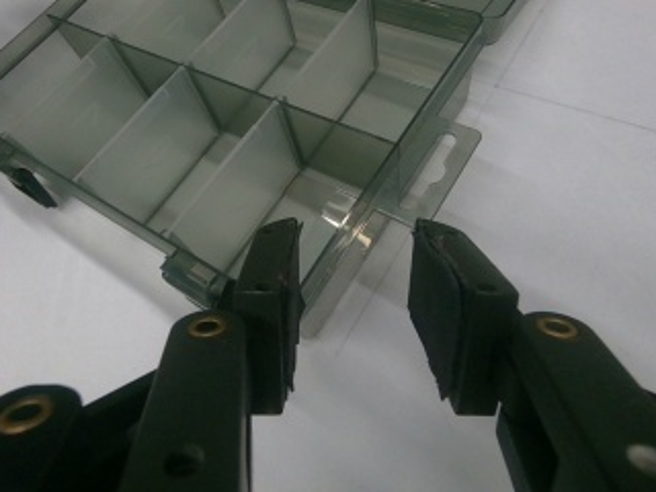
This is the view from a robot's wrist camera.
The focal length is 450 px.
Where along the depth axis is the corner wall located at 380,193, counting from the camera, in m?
0.138 meters
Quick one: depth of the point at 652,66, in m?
0.188 meters
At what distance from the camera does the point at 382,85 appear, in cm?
20.7 centimeters
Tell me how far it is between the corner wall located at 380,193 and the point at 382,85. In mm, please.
91 millimeters
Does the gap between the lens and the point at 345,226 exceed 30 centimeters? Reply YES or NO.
NO
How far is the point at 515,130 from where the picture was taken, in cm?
18.6 centimeters
